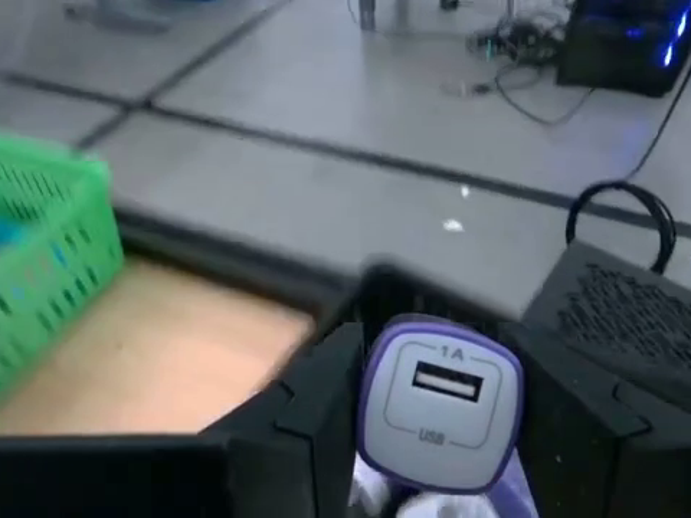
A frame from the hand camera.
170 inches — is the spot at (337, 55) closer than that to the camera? yes
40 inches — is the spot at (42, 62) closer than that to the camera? no
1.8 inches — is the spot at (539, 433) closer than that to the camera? no
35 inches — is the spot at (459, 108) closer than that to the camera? no
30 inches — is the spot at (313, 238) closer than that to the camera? no
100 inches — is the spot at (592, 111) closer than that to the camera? yes
